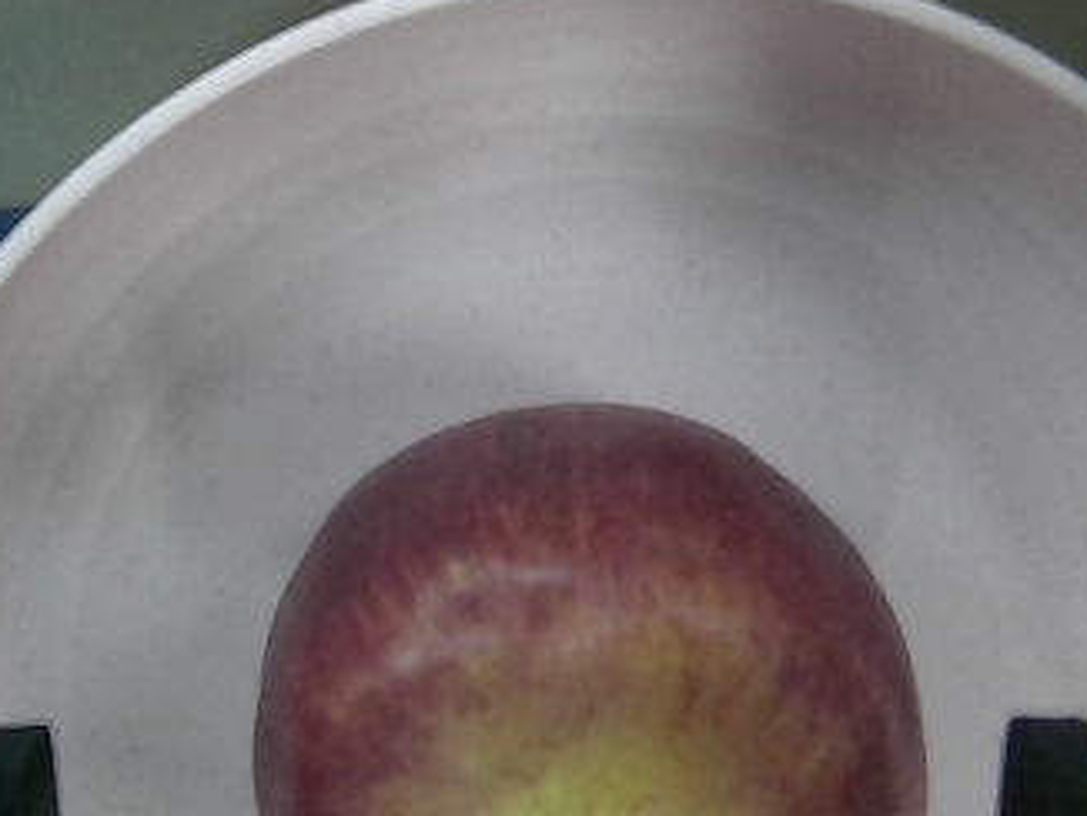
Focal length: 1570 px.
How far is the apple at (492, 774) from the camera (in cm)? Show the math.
True span: about 6.8 cm
Edge pixels: (255, 774), (924, 774)
Apparent span = 924 - 255 = 669 px
Distance = focal length * true span / apparent span = 1570 * 6.8 / 669 = 16.0 cm
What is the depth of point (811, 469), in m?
0.213
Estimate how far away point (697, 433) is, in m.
0.184
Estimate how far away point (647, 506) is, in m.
0.158
